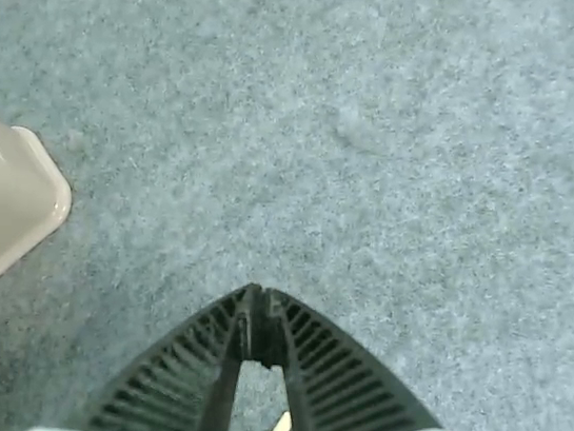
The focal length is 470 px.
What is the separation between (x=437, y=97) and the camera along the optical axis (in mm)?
226

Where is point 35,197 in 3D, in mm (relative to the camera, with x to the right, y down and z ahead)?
(-125, -9, 238)

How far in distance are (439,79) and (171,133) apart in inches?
5.51

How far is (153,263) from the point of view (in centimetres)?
23.6

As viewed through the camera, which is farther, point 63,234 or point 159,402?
point 63,234

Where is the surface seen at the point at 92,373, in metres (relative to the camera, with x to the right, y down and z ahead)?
(-0.092, 0.075, 0.228)

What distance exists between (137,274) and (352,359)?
164mm

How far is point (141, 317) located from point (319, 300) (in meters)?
0.086

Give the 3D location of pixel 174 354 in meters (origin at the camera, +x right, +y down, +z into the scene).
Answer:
(-0.023, 0.029, 0.099)

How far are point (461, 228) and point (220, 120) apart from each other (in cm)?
13.1

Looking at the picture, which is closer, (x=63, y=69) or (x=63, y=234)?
(x=63, y=234)

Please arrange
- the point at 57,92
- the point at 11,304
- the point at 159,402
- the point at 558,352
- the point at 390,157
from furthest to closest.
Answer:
the point at 57,92
the point at 11,304
the point at 390,157
the point at 558,352
the point at 159,402

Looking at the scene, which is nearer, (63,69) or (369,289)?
(369,289)

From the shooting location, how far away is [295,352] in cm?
10.3

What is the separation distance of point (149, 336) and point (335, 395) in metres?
0.158

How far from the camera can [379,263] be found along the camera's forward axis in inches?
8.33

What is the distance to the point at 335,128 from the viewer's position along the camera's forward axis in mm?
234

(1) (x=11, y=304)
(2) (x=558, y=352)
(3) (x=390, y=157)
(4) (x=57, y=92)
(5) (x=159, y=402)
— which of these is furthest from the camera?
(4) (x=57, y=92)

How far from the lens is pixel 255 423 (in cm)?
20.8

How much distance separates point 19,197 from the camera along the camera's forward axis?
22.9 cm

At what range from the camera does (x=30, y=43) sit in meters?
0.291

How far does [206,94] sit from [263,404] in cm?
15.8

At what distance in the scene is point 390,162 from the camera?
222mm
